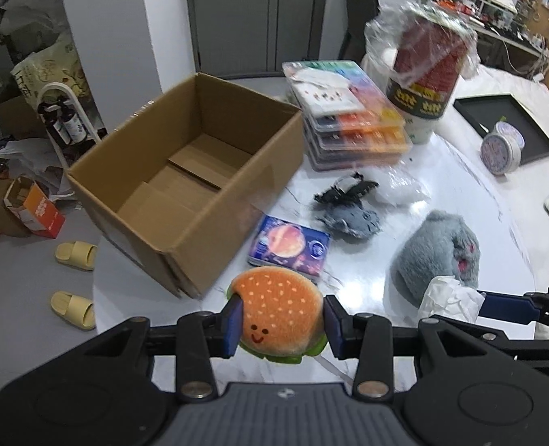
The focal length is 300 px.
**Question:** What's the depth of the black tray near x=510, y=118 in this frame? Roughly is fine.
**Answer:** About 911 mm from the camera.

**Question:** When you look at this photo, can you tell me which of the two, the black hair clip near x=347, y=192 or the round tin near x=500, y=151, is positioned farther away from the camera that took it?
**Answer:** The more distant is the round tin.

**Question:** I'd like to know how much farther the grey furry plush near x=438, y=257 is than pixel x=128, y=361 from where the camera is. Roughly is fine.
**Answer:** Depth difference is 174 mm.

